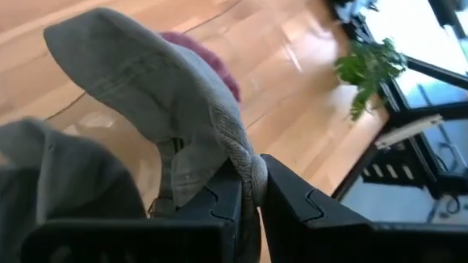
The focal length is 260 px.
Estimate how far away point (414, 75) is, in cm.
67.8
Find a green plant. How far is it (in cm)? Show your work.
Pixel: (373, 64)
Edge pixels: (345, 55), (379, 86)
Span in the image = sqrt((379 - 345)^2 + (86 - 55)^2) = 46 px
Real span: about 10.3 cm
Distance from the camera = focal length * real span / span in the image = 260 * 10.3 / 46 = 58.2 cm
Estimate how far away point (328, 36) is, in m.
0.664
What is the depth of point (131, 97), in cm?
15.7
